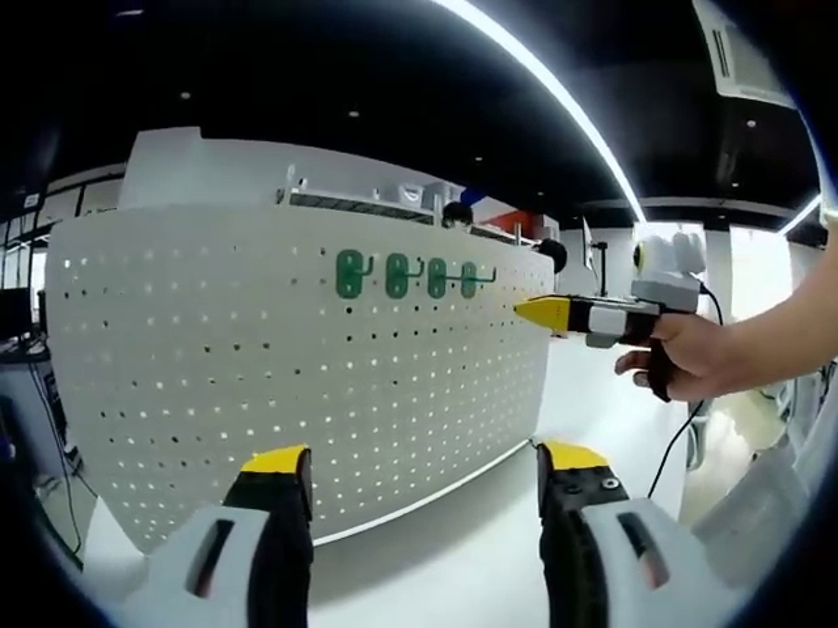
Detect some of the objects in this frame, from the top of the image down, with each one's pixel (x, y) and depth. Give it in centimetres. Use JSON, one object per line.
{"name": "green hook", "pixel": [351, 272], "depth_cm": 24.2}
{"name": "green hook", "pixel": [398, 275], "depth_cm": 27.3}
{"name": "green hook", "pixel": [437, 278], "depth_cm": 30.5}

